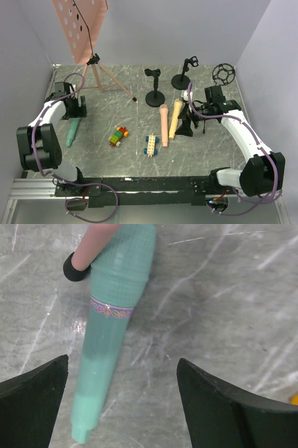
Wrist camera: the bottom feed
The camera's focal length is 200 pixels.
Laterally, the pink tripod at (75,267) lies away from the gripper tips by 35 mm left.
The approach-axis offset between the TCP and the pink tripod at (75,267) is 54 mm.
